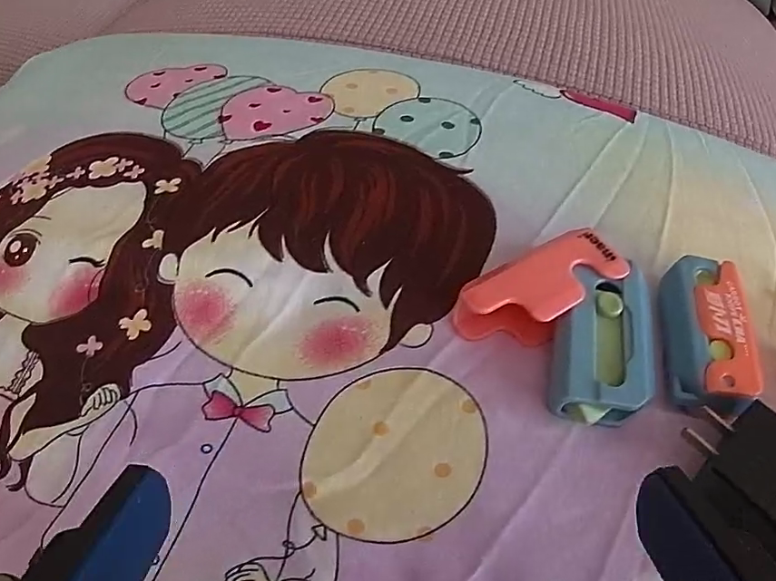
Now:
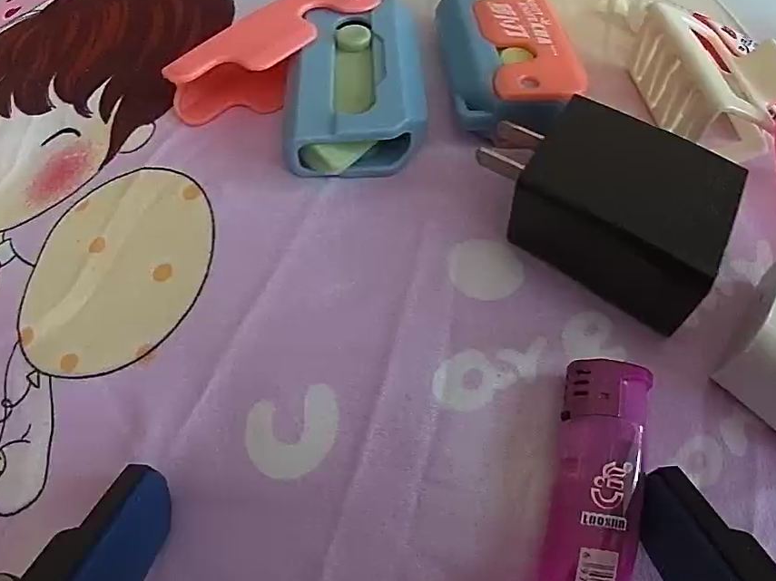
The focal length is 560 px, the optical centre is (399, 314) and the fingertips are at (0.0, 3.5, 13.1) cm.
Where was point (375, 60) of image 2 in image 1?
[625, 333]
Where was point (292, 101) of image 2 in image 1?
[563, 357]
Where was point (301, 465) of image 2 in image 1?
out of view
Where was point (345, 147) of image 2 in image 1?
[599, 408]
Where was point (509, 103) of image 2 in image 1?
[711, 395]
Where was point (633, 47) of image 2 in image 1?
out of view
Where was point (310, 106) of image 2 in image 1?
[580, 369]
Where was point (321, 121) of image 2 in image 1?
[588, 386]
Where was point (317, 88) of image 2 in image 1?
[584, 351]
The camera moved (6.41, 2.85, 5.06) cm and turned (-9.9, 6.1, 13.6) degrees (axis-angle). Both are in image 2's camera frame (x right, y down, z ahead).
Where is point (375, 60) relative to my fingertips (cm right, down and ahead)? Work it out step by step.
In image 1: (625, 333)
Lens distortion: too large to triangulate
Depth ≈ 14.8 cm
Right of the camera ≈ -0.7 cm
Down from the camera ≈ -7.3 cm
Offset = (right, down, depth) - fingertips = (-0.7, -7.3, 14.8) - (0.0, 3.5, 13.1) = (-0.7, -10.8, 1.7) cm
Would the fingertips close on that exact spot? no
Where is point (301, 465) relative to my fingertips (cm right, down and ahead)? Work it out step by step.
In image 1: out of view, so can't triangulate
Depth ≈ 11.2 cm
Right of the camera = (x - centre x) × depth / focal length = (301 - 399) × 11.2 / 560 = -2.0 cm
Down from the camera = (y - centre y) × depth / focal length = (465 - 314) × 11.2 / 560 = 3.0 cm
Offset = (right, down, depth) - fingertips = (-2.0, 3.0, 11.2) - (0.0, 3.5, 13.1) = (-2.0, -0.5, -1.9) cm
Would the fingertips close on that exact spot? maybe
